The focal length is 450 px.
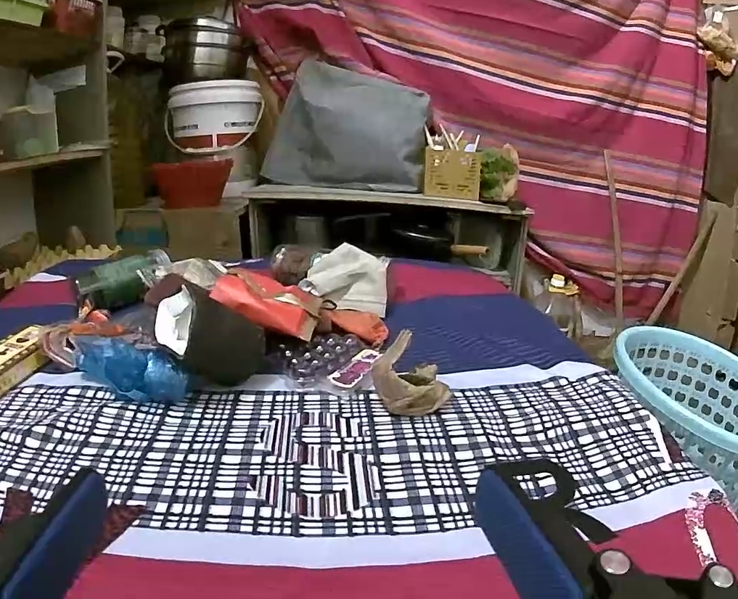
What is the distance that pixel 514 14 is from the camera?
1256mm

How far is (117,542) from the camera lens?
0.586 feet

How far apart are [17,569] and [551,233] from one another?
171.2cm

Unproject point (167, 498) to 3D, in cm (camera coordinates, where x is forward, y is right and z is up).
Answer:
(21.6, -11.1, -11.3)

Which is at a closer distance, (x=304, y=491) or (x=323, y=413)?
(x=304, y=491)

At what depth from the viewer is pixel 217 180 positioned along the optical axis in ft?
3.63

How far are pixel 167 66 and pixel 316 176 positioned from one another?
1.995 ft

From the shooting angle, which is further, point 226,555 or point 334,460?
point 334,460

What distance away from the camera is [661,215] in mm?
1522

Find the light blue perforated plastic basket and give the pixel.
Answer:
[704, 402]

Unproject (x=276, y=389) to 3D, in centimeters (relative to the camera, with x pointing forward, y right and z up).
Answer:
(34.4, -7.2, -7.1)

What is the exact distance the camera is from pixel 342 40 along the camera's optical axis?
1.31 m

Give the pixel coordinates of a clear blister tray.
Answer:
(324, 358)

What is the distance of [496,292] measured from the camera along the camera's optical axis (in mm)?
577

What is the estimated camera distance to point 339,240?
52.34 inches

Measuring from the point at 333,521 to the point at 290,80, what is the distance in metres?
1.49

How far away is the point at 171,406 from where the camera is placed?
0.30m

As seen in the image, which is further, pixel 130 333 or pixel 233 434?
pixel 130 333

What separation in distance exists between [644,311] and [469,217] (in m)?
0.98
